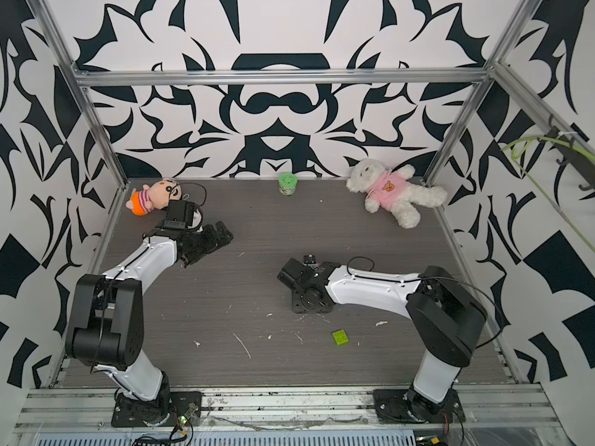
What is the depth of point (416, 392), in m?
0.653
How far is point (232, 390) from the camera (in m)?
0.787
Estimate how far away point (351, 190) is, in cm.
118.5
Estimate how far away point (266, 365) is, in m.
0.821
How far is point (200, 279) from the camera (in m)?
0.964
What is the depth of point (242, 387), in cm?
79.4
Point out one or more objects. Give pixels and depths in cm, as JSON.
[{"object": "white teddy bear pink shirt", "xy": [390, 190], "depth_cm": 108.9}, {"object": "green lidded plastic jar", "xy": [287, 181], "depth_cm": 115.5}, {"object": "aluminium front rail", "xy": [498, 410], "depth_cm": 77.1}]
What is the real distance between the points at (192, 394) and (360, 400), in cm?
40.1
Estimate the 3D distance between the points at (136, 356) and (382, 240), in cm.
82.0
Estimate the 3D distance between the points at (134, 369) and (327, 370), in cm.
48.1
